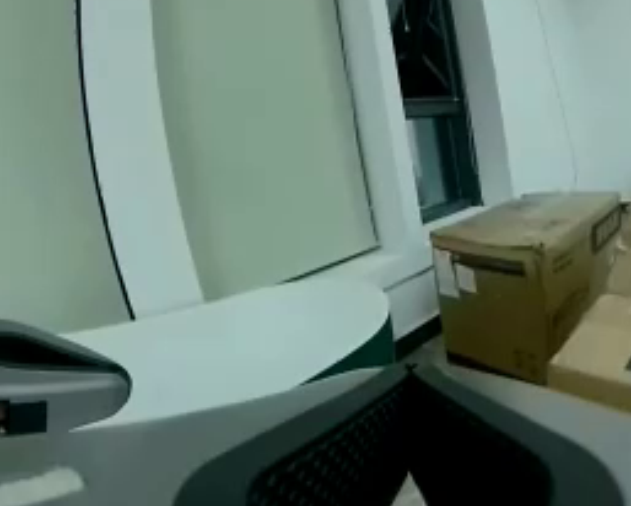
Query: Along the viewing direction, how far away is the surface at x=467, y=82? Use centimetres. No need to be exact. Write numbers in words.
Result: one hundred seventy-six centimetres
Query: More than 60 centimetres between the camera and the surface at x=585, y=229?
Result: yes
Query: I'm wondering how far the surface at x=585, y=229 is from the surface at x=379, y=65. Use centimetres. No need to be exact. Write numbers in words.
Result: ninety-six centimetres
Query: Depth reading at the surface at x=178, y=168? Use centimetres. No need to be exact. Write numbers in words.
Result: one hundred twenty centimetres
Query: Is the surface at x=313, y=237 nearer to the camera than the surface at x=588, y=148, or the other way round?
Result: the surface at x=313, y=237
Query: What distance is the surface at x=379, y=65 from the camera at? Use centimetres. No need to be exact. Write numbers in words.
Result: one hundred twenty-eight centimetres
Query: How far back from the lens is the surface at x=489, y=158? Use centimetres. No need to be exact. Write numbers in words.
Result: one hundred eighty centimetres
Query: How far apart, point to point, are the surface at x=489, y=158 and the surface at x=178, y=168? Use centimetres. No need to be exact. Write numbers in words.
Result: one hundred fifty-three centimetres
